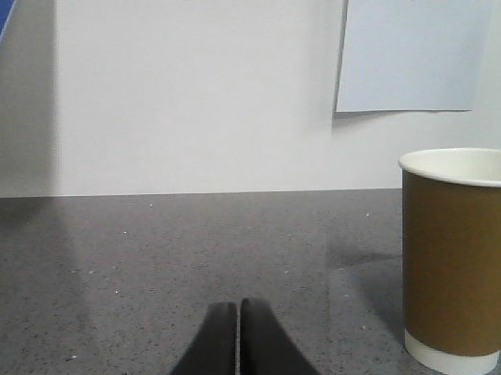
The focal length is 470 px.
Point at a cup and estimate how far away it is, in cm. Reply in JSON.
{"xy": [474, 202], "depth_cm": 26.1}
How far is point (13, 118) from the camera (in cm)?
65.7
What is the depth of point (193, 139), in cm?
67.7
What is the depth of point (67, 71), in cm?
64.0
